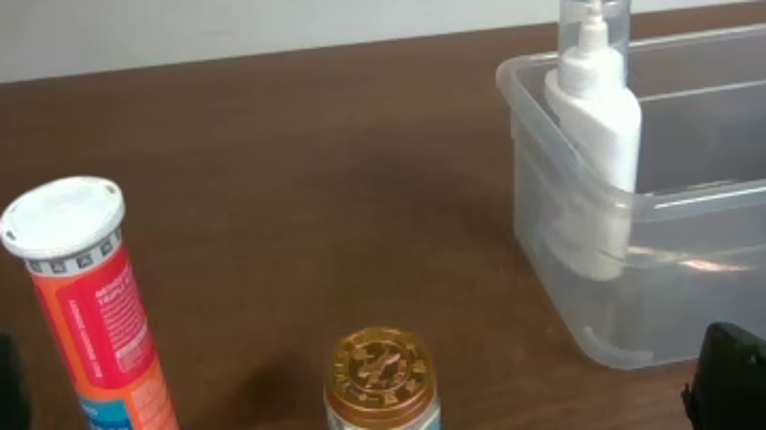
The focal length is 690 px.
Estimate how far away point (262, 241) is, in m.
0.395
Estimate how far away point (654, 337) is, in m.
0.285
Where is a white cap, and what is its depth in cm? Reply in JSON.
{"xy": [62, 216], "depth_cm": 19.7}
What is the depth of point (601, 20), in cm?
29.8
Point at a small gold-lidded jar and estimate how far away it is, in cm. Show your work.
Location: (379, 375)
Edges: (328, 411), (439, 411)
Apparent size = 439 - 328 = 111 px
Real size ≈ 3.9 cm
Distance = focal length · real size / apparent size = 690 · 3.9 / 111 = 24.2 cm
